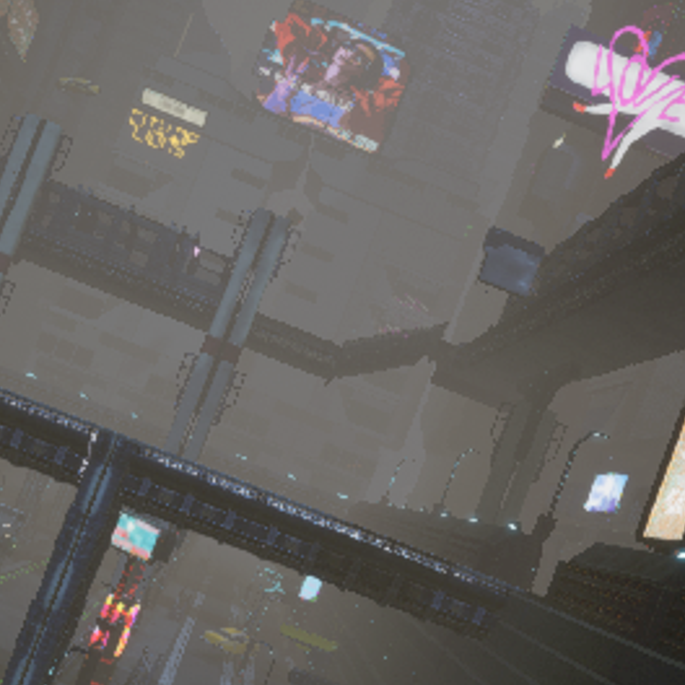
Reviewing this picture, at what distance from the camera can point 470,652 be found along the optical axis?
1006 inches

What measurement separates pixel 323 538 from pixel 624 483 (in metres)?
37.6

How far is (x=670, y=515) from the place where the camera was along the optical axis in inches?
1559

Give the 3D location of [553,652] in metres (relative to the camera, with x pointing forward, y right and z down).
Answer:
(20.04, 5.27, 7.83)

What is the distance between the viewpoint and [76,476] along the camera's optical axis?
2393 centimetres

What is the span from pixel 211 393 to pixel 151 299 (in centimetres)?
707

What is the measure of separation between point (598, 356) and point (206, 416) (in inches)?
850

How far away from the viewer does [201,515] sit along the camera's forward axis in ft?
78.3

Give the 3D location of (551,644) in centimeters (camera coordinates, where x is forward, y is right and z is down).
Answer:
(2048, 531, 779)

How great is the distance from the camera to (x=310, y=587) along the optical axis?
63179mm

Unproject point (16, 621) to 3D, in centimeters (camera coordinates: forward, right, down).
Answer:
(4832, -2019, 1734)

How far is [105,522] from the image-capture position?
23534 millimetres

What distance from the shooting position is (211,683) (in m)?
47.0

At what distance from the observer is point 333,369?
50.4 metres

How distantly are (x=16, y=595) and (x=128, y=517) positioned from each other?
29.3 m

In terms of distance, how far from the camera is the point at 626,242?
3016cm

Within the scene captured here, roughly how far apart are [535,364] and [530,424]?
316 cm
